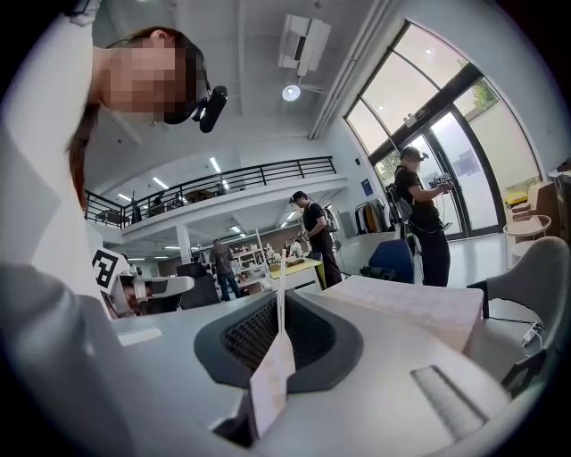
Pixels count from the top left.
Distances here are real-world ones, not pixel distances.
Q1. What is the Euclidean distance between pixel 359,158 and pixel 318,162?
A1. ~1.45 meters

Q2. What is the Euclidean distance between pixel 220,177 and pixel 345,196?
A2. ~4.24 meters

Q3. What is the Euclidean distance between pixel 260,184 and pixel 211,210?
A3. ~1.63 meters

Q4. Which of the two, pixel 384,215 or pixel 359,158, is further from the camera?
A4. pixel 359,158

